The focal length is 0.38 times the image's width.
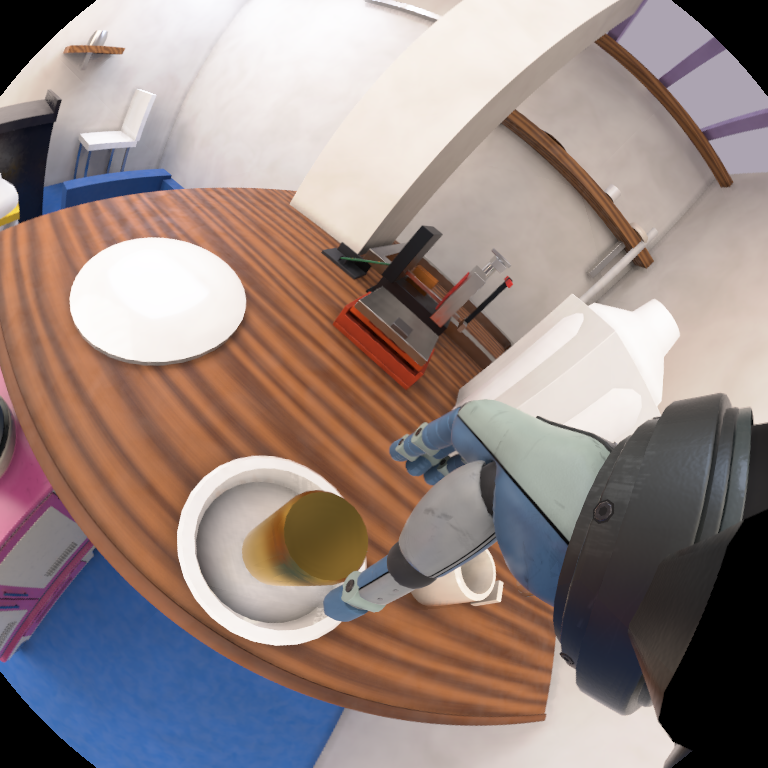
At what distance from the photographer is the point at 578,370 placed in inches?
15.71

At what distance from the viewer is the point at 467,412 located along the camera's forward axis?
0.349ft

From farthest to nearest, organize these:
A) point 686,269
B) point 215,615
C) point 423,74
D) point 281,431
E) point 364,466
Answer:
point 686,269 > point 423,74 > point 364,466 > point 281,431 > point 215,615

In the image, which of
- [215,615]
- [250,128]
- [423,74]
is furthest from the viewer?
[250,128]

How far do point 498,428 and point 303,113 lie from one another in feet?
8.17

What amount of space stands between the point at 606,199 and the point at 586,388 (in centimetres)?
151.3

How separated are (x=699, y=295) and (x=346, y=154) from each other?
5.055ft

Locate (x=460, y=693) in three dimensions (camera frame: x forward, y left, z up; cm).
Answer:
(25.0, -11.9, -48.0)

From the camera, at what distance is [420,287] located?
84.8 centimetres

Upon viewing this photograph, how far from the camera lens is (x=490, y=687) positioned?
0.27m

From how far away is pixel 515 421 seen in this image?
80mm

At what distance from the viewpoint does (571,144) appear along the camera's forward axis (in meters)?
1.05

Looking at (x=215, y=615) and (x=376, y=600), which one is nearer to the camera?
(x=376, y=600)

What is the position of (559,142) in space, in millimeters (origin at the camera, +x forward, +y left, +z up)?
(967, -953, 1311)

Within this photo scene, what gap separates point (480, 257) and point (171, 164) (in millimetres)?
3320

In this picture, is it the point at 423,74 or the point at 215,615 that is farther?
the point at 423,74

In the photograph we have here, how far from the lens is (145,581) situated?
0.17m

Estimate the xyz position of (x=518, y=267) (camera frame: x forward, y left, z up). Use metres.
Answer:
(1.585, -0.847, 0.734)

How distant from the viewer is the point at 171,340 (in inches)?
12.99

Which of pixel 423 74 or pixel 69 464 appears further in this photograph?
pixel 423 74

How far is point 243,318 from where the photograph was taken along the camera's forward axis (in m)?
0.47

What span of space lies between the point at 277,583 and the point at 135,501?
186 mm

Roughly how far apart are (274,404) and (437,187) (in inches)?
43.90
